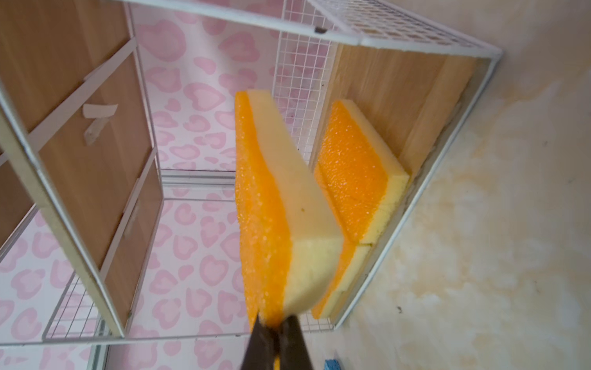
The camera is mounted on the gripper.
- For this image, determine the depth of pixel (507, 124). Report lengths in cm. Tell me briefly.
- The image puts pixel (507, 124) at a depth of 14.1 centimetres.
- From this vantage point, how far off is pixel (23, 128)? Report lengths in cm. Answer in a sentence.
- From where the picture was taken, pixel (23, 128) is about 12.1 centimetres away.
- does pixel (572, 258) sit further than 9 centimetres away from the lens
(yes/no)
- yes
